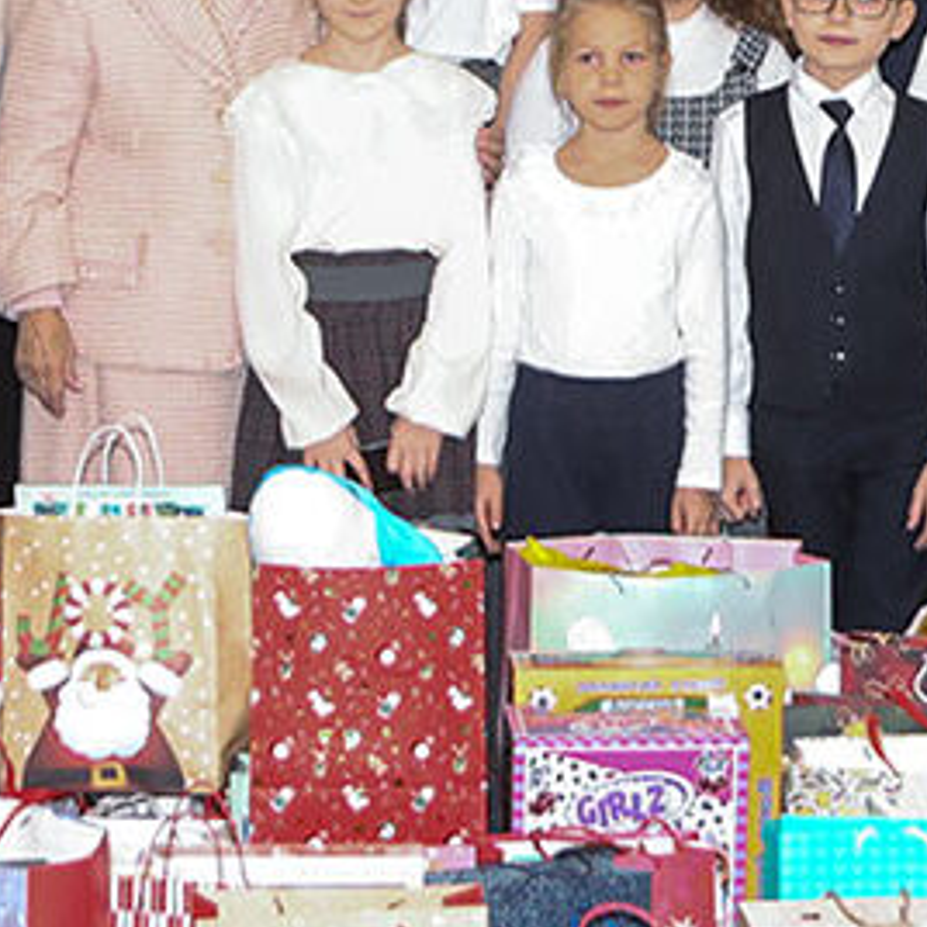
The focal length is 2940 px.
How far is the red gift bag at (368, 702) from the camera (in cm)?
243.9
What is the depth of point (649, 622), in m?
2.750
